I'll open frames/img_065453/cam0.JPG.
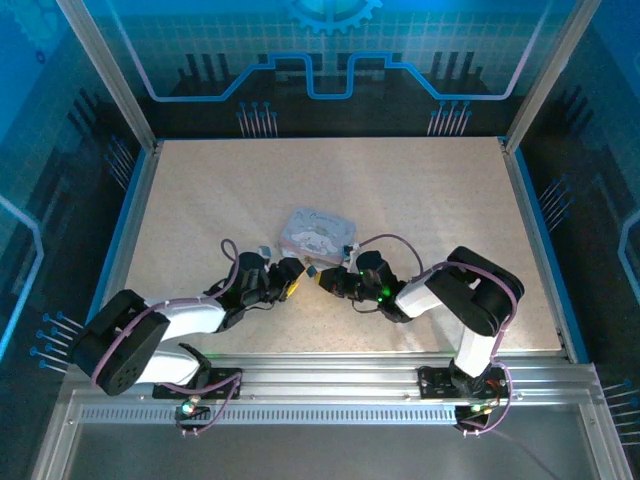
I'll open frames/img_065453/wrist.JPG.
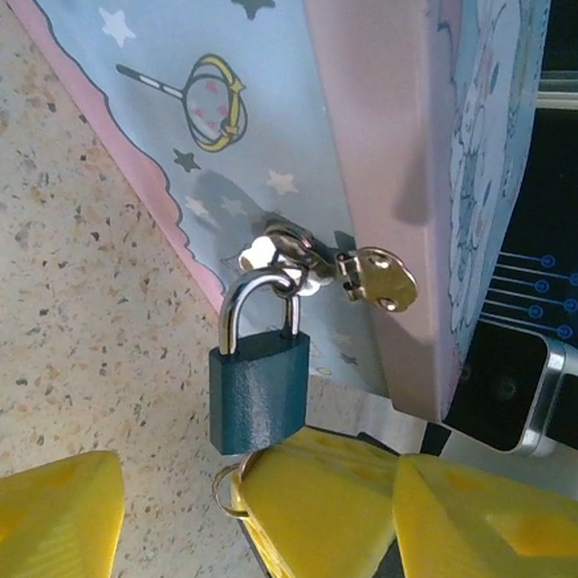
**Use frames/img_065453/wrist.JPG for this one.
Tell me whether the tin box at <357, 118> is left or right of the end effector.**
right

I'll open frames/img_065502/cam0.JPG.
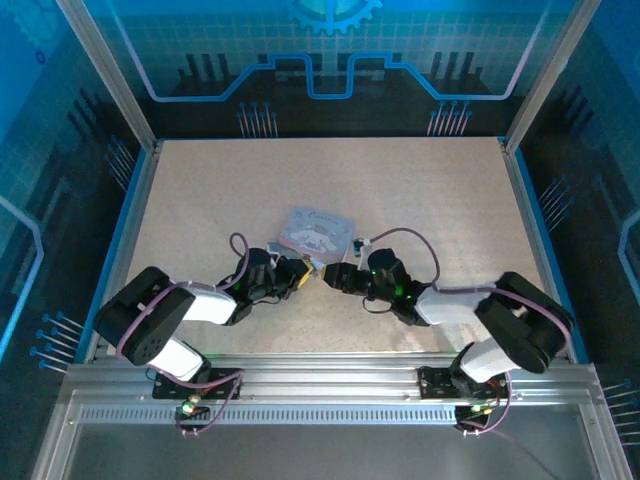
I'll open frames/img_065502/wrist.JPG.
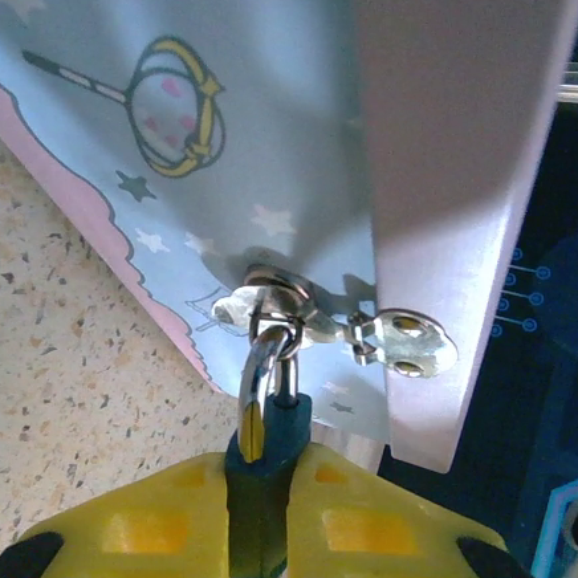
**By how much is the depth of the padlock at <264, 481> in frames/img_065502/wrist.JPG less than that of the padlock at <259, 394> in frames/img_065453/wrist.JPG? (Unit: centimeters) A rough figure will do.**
3 cm

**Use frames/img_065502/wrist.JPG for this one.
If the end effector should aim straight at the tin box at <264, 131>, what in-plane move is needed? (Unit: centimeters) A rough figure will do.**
0 cm right and 6 cm up

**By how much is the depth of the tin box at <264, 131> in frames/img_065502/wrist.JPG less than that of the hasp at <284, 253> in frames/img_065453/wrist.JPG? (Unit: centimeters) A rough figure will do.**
5 cm

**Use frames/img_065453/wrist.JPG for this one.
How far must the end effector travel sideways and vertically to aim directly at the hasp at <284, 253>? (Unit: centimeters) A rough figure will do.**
1 cm right and 3 cm up

